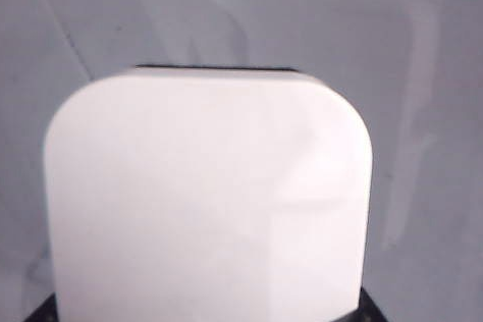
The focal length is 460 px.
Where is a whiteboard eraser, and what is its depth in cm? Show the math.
Position in the image: (210, 221)
Endpoints: (48, 220), (367, 220)
Size in the image = 367 - 48 = 319 px
True size ≈ 6.0 cm
Depth = focal length × true size / size in the image = 460 × 6.0 / 319 = 8.7 cm
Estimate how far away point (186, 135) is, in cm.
8.6
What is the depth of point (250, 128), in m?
0.086
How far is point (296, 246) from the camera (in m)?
0.090
